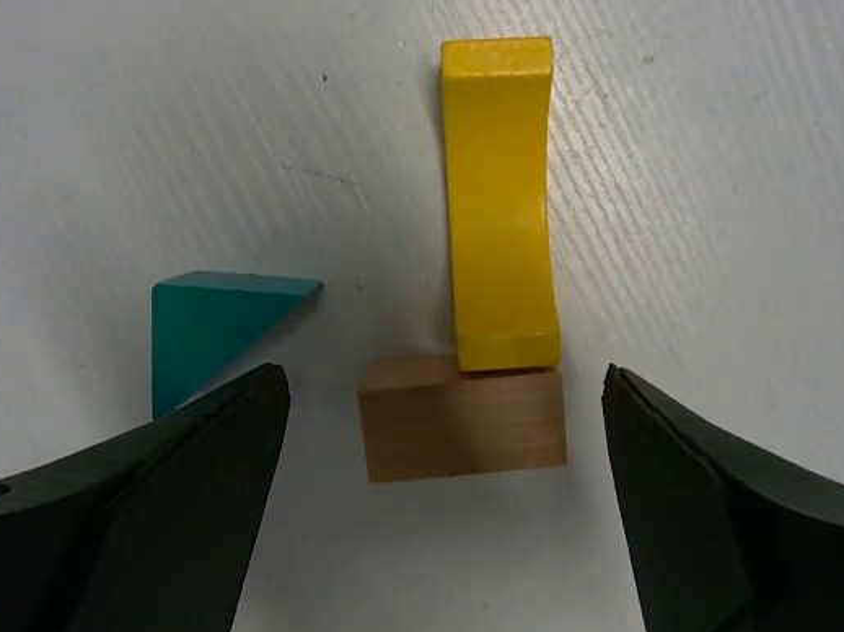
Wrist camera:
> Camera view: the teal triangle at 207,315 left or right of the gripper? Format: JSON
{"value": "left"}
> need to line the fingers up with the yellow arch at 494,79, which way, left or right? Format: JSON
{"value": "right"}
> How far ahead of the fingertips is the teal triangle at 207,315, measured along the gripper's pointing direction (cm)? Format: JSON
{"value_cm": 1.1}
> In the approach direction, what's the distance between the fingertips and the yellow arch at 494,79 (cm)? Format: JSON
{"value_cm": 4.7}
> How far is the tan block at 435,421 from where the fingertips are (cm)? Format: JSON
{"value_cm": 1.2}
